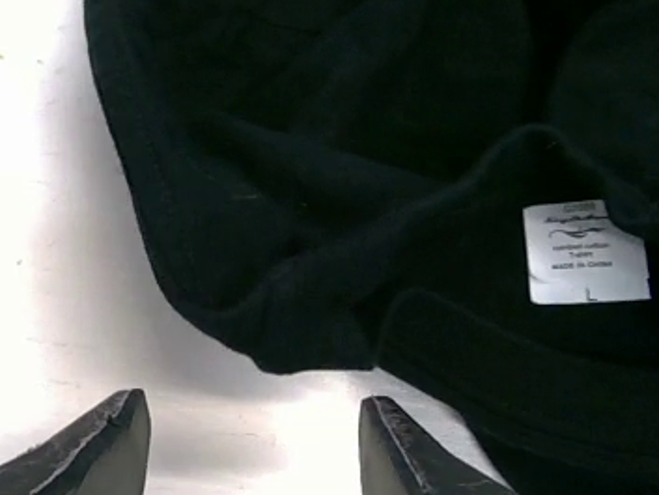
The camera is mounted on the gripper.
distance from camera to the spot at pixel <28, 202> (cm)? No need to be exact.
23 cm
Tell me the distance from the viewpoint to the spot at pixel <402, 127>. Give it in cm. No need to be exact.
24 cm
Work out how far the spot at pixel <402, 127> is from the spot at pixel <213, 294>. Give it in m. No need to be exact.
0.10 m
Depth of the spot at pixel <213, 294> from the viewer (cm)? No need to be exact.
16 cm
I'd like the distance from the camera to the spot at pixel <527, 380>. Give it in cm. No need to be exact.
20 cm
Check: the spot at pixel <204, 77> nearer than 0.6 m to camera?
yep
